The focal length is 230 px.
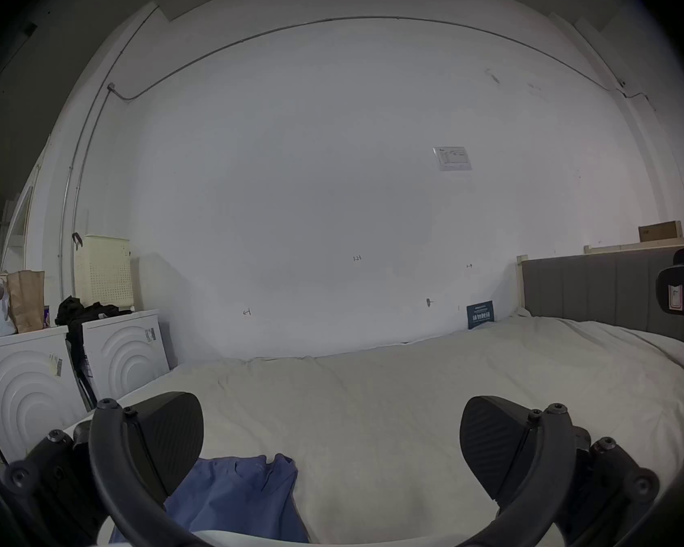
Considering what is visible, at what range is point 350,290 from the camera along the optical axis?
117.4 cm

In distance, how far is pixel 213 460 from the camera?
13.20 inches

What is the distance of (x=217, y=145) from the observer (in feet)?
4.04

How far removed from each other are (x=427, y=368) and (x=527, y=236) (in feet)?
3.62

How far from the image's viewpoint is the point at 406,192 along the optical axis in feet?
3.85

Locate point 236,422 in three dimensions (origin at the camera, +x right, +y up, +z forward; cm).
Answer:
(-28.6, -40.7, 50.0)

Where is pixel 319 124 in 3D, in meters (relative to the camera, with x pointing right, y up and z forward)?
(-0.128, 0.899, 1.202)

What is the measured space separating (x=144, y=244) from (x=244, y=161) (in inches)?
37.33

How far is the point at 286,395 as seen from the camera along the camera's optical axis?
0.67 meters

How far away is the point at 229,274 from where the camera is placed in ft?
3.96

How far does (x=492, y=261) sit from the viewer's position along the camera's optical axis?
114.2cm

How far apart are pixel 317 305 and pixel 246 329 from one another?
0.43 m

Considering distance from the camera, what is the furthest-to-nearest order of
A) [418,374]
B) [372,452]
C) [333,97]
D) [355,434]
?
[333,97] > [418,374] > [355,434] > [372,452]

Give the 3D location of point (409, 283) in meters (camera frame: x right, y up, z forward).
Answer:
(0.347, -0.050, 1.163)

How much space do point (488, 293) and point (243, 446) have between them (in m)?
1.32

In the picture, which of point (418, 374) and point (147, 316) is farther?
point (147, 316)

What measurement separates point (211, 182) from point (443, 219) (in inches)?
54.73

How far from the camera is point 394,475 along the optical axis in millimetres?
299

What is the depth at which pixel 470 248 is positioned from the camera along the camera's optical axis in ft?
3.78

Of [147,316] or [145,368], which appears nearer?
[145,368]

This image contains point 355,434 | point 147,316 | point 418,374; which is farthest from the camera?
point 147,316

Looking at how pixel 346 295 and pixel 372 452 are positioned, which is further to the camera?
pixel 346 295

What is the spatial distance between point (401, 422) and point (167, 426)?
1.793ft
